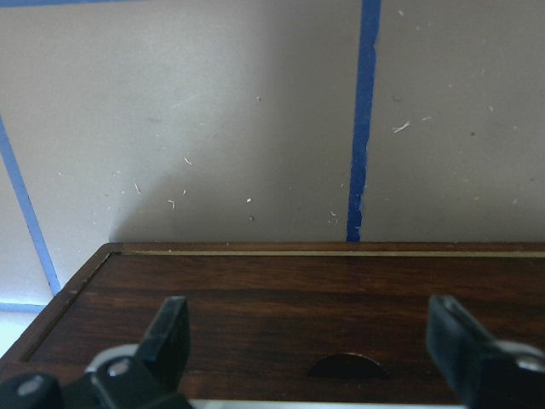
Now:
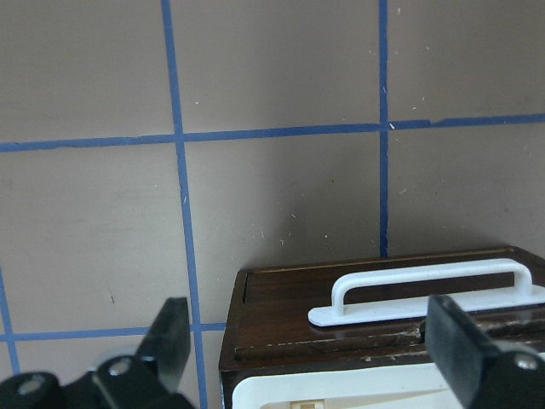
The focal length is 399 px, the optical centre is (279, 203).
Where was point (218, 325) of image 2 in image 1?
hidden
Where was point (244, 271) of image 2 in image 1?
[110, 246]
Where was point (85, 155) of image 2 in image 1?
out of view
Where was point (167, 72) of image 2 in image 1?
out of view
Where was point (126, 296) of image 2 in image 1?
out of view
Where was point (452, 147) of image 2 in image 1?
[525, 34]
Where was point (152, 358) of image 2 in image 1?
on the gripper
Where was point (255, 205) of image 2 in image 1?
[116, 138]
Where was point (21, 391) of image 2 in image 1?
on the gripper
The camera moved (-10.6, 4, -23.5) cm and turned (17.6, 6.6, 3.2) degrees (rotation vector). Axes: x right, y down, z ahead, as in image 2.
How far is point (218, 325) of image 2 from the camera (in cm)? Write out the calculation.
Match in image 1: hidden, so can't triangulate
Depth ≈ 50.7 cm
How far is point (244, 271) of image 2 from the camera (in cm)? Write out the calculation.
Match in image 1: (110, 246)
Lens distortion: small
Without the rotation = (110, 246) rotated by (-17.6, -6.6, -3.2) degrees = (40, 399)
Disparity in x = 40 - 244 = -204 px
Pixels from centre = 40 - 279 = -239 px
Depth = (focal length × move right - pixels from centre × move ahead) / disparity = (399 × (-10.6) - (-239) × (-23.5)) / (-204) = (-4229.4 - 5616.5) / (-204) = -9845.9 / (-204) = 48.3 cm
